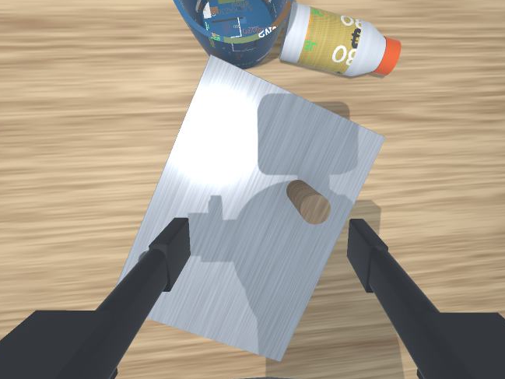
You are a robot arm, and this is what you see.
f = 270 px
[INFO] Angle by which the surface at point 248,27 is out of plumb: 90°
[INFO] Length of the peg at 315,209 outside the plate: 2.1 inches
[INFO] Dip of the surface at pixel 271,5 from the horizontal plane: 86°
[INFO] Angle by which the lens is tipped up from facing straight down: 11°
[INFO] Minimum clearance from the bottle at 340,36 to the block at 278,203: 1.2 inches
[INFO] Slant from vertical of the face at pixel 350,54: 56°
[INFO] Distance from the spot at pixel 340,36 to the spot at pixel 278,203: 5.4 inches
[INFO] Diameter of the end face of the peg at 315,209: 0.7 inches
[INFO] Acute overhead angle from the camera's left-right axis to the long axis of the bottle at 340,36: 11°
